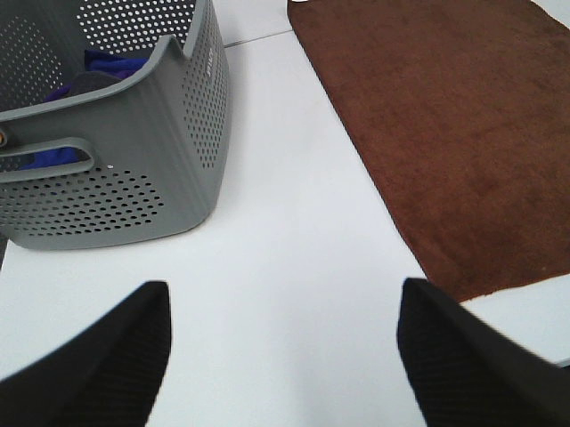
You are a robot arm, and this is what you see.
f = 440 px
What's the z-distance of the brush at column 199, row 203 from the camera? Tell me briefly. This photo doesn't show any brush.
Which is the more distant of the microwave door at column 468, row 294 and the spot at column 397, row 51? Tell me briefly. I can't see the microwave door here.
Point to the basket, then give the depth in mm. column 133, row 178, 379 millimeters
